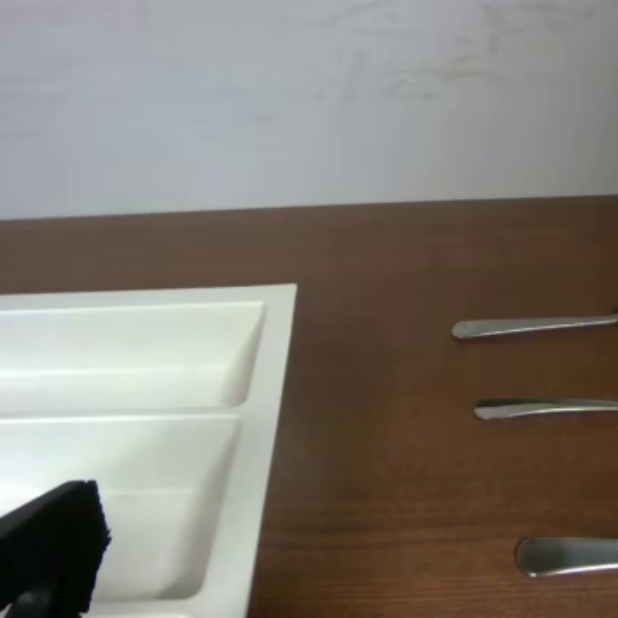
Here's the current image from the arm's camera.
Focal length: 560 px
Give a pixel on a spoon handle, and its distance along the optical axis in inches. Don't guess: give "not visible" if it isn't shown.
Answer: [575, 555], 10 inches
